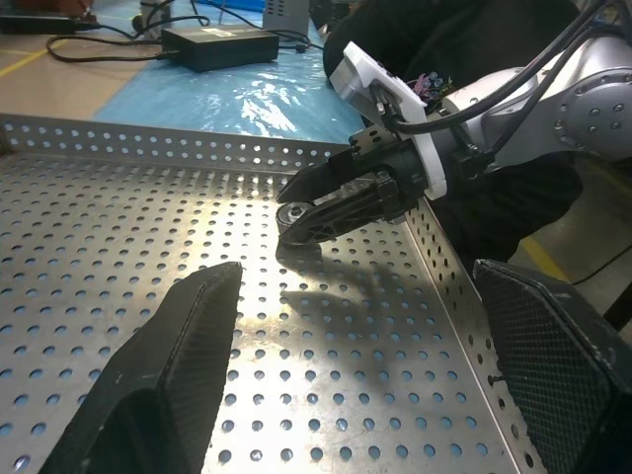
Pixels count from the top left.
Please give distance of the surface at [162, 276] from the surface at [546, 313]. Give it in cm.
Approx. 25.5 cm.
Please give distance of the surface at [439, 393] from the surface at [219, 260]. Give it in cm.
Approx. 17.8 cm.
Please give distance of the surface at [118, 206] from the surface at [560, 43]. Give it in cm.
Approx. 33.6 cm.
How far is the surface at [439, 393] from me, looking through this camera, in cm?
Approx. 22.3 cm.
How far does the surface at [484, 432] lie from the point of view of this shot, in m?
Approx. 0.206 m.
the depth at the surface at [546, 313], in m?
Approx. 0.073 m.
